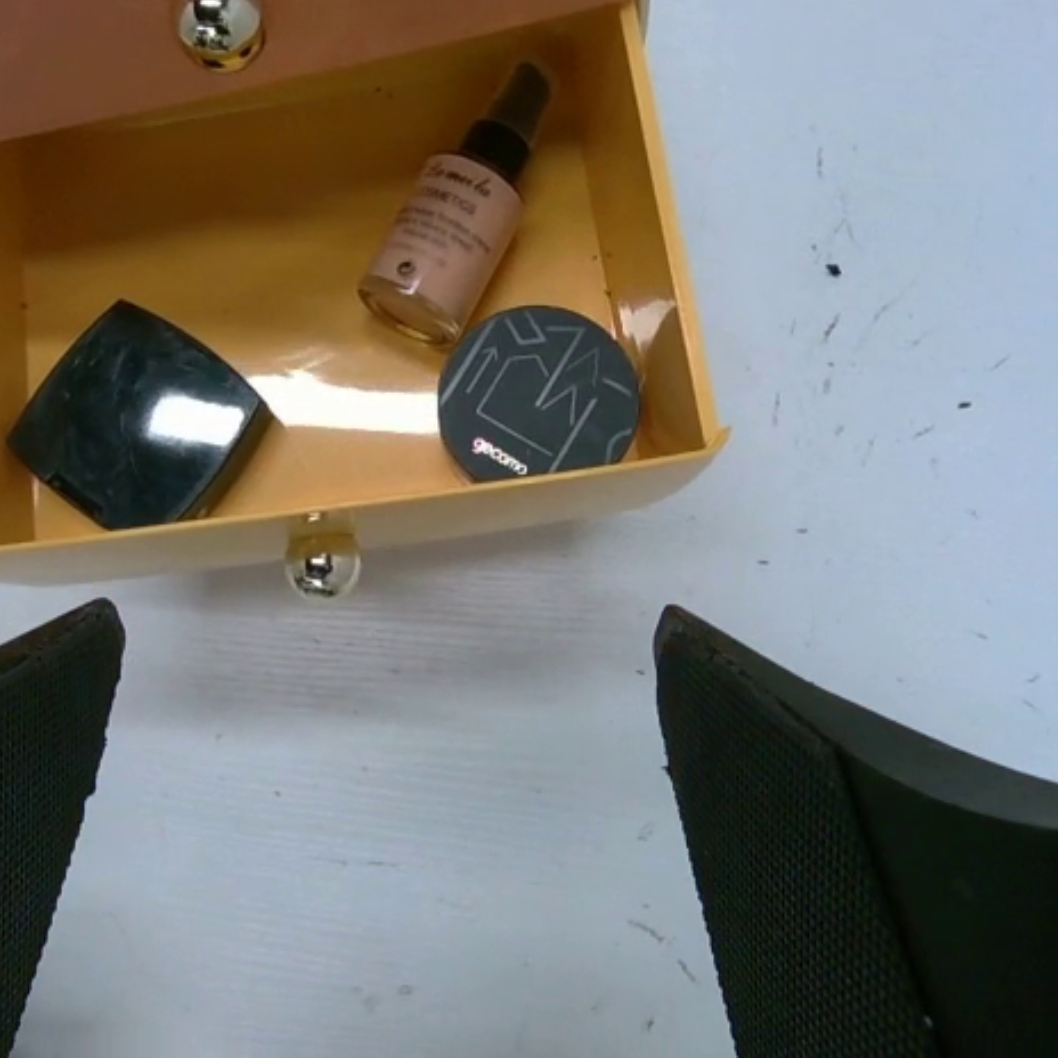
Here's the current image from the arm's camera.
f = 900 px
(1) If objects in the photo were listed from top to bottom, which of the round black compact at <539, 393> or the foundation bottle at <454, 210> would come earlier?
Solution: The foundation bottle.
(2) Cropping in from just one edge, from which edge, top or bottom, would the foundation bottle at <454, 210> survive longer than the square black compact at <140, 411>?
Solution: Bottom.
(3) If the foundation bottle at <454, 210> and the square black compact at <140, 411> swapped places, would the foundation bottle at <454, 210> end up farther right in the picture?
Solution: No.
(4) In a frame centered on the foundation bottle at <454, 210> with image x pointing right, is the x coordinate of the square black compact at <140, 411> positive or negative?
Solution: Negative.
